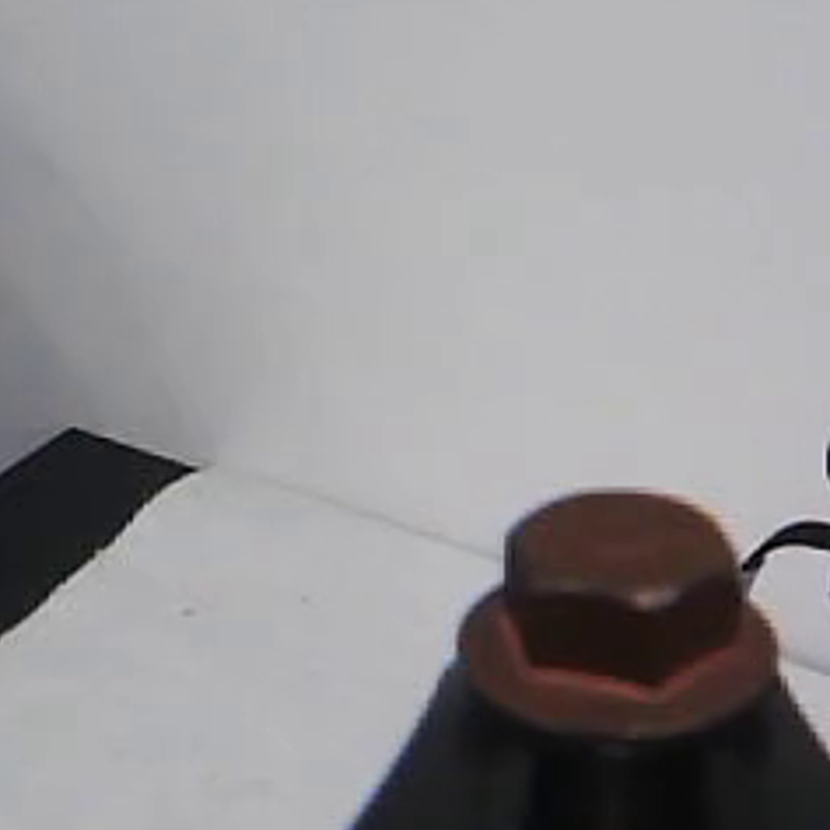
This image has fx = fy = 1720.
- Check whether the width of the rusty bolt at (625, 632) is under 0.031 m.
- Yes.
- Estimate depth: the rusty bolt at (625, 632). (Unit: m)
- 0.097 m.
